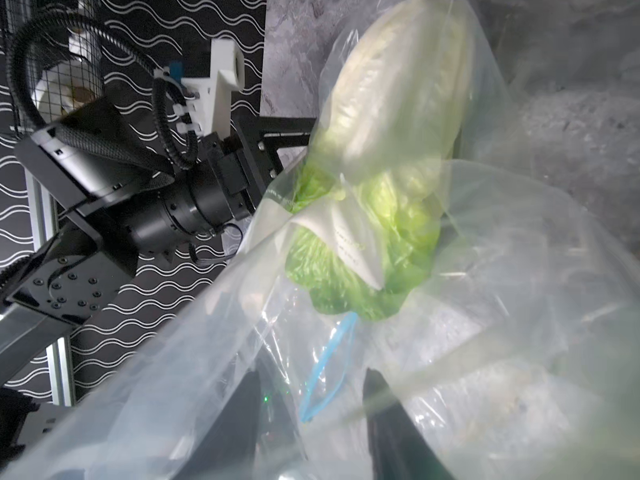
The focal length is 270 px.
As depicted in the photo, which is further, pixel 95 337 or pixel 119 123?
pixel 95 337

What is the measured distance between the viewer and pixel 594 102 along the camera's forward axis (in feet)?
0.398

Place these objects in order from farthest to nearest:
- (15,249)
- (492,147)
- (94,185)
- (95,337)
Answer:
(95,337), (15,249), (94,185), (492,147)

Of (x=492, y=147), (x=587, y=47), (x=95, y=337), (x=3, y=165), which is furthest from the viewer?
(x=95, y=337)

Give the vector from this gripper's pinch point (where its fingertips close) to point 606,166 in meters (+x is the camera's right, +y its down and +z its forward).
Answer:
(0.126, -0.079, 0.023)

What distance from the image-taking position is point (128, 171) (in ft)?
0.714

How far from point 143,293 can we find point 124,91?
1.334 feet

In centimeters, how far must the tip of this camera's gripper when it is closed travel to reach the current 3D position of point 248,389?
2.5

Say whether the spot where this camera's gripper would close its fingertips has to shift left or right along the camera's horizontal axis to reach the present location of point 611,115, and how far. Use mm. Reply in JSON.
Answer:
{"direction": "right", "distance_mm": 126}

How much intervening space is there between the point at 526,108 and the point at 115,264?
309 mm

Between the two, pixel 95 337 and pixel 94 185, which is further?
pixel 95 337

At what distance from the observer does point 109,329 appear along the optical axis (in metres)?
0.613

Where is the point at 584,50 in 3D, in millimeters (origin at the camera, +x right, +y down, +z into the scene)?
(121, -81, 124)

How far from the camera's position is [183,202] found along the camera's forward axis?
0.234 m

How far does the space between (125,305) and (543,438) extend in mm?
738

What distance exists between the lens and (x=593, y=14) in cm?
12.1

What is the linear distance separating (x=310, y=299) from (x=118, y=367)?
2.394 ft

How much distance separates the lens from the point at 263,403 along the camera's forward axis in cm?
10.5

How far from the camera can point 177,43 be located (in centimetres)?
53.1

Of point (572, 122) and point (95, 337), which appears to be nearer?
point (572, 122)

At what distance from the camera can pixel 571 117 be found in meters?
0.128

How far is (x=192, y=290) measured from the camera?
2.220 feet

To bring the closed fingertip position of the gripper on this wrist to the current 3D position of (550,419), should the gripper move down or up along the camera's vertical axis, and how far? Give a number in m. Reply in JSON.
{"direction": "down", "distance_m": 0.032}

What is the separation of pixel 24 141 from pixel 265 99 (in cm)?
40.8

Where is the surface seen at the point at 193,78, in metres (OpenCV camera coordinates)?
(-0.109, -0.129, 0.226)

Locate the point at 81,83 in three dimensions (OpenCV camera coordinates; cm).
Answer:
(-35.8, -22.0, 39.2)

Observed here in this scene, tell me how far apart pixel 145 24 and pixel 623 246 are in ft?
2.350
